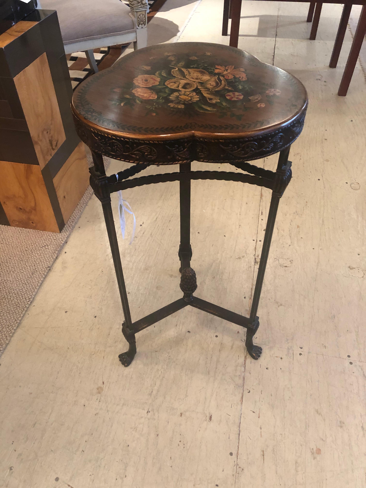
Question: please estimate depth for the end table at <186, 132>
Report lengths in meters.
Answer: around 1.2 meters

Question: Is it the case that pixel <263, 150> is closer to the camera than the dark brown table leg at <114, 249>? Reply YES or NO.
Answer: YES

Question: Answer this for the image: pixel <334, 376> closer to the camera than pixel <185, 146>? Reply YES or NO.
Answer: NO

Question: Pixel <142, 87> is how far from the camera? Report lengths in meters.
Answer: around 1.3 meters

